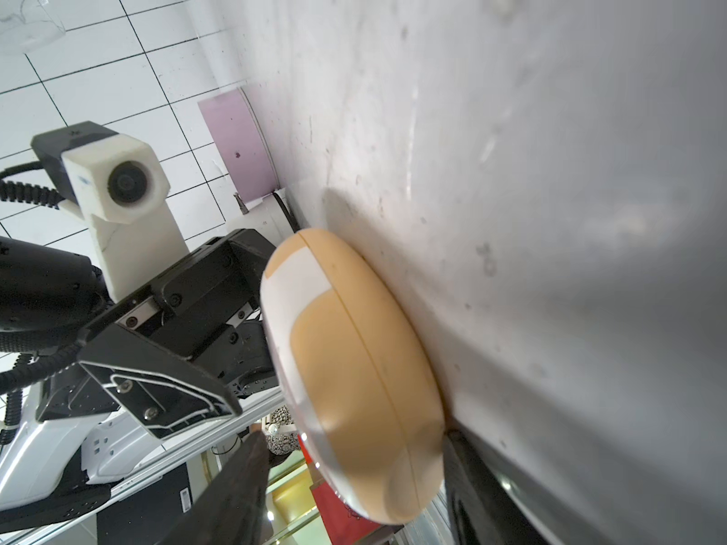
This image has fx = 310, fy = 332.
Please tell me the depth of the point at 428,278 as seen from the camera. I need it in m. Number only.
0.071
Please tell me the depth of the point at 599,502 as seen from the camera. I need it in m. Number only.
0.048
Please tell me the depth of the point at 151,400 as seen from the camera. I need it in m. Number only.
0.159
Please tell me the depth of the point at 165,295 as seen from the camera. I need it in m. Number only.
0.173
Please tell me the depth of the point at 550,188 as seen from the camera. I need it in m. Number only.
0.033
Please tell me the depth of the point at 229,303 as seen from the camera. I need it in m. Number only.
0.213
